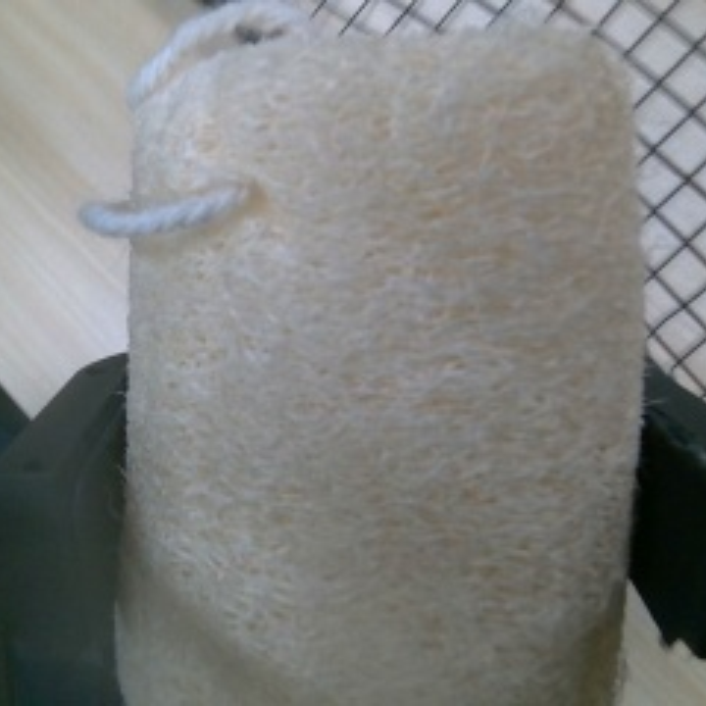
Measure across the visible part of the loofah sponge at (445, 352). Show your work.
Actual size ≈ 5.5 cm
Opposite edges: (130, 352), (642, 352)
Size in pixels = 642 - 130 = 512 px
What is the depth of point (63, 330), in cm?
29.1
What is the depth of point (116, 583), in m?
0.079
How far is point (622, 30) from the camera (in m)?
0.192
